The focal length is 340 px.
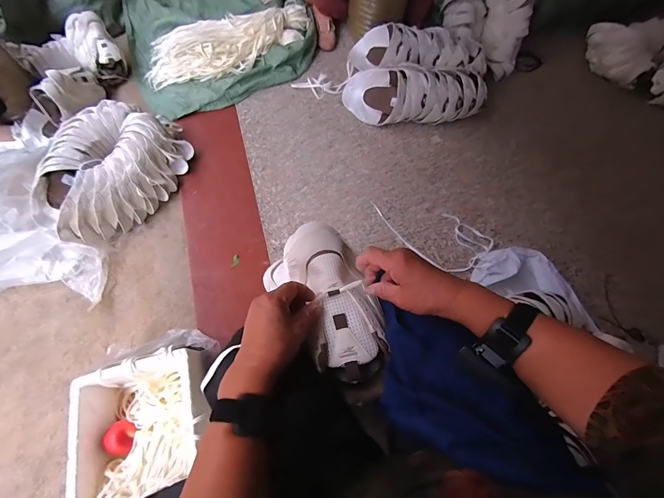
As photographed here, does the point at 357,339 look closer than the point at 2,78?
Yes

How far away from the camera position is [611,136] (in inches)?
49.35

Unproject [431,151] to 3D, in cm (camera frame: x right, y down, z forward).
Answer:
(32.8, -31.6, 112.5)

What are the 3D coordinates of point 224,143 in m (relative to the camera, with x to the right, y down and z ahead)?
(-0.343, -0.333, 1.092)

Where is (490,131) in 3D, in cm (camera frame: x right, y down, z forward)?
(52.3, -38.3, 113.5)

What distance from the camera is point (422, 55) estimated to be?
117.7 cm

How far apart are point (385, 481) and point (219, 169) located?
95.0 cm

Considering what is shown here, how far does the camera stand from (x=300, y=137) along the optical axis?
1135mm

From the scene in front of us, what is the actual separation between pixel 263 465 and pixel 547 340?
0.290m

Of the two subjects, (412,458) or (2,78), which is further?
(2,78)

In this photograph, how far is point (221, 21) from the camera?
1.232 metres

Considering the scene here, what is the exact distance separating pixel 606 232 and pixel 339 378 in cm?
130.2

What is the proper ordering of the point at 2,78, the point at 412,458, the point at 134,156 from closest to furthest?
1. the point at 412,458
2. the point at 134,156
3. the point at 2,78

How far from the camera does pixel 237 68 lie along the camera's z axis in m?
1.232

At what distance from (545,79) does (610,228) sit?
25.74 inches

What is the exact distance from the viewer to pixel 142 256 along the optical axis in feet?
3.124

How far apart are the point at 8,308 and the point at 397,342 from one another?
111.6 cm

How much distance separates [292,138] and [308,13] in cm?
58.3

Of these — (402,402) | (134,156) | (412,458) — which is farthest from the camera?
(134,156)

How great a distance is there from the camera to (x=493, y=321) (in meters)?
0.340

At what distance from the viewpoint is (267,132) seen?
1136 mm

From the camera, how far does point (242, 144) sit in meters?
1.105

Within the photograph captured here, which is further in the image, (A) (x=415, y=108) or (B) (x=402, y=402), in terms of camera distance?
(A) (x=415, y=108)
